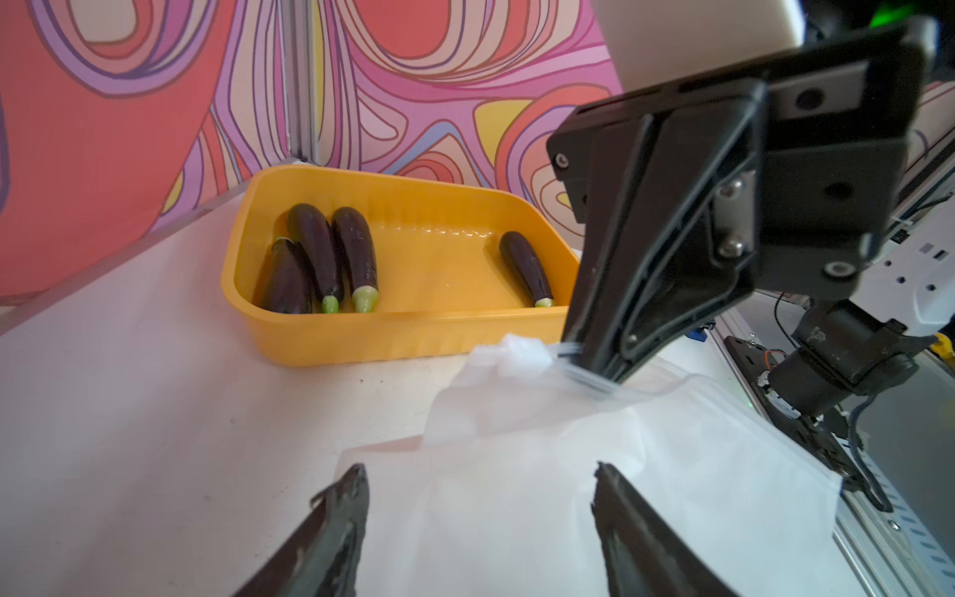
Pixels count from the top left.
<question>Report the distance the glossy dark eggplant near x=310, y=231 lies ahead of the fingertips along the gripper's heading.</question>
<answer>roughly 28.8 cm</answer>
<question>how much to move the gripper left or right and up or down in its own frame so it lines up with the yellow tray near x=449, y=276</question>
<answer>3.9 cm left, then 8.8 cm down</answer>
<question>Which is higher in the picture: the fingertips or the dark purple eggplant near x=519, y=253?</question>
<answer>the dark purple eggplant near x=519, y=253</answer>
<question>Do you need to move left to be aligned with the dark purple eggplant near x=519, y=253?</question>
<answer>no</answer>
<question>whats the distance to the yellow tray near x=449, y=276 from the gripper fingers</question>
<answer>roughly 34.3 cm</answer>
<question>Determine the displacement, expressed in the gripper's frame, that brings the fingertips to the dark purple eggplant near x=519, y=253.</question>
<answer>5.3 cm right, then 7.1 cm down, then 36.3 cm forward</answer>
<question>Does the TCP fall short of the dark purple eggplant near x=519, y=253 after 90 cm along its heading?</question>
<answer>no</answer>
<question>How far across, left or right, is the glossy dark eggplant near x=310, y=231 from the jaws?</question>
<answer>18.3 cm left</answer>
